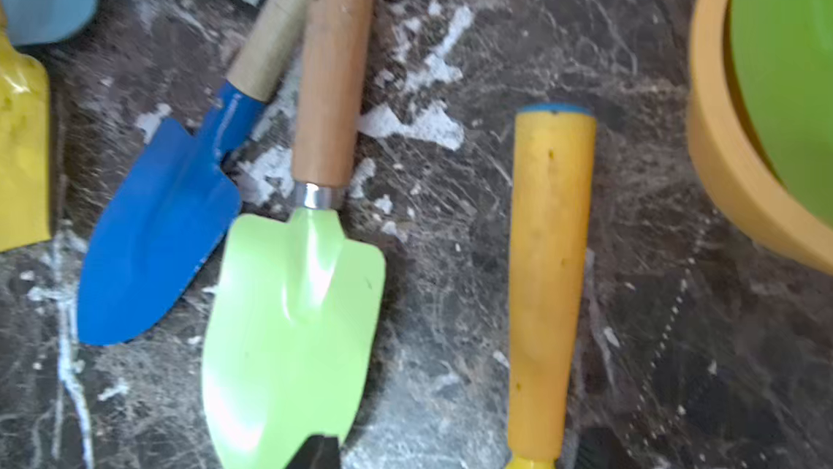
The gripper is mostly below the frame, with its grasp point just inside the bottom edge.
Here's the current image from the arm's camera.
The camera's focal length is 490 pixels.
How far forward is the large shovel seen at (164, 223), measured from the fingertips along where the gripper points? 0.115 m more.
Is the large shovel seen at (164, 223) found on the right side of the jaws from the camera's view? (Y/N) N.
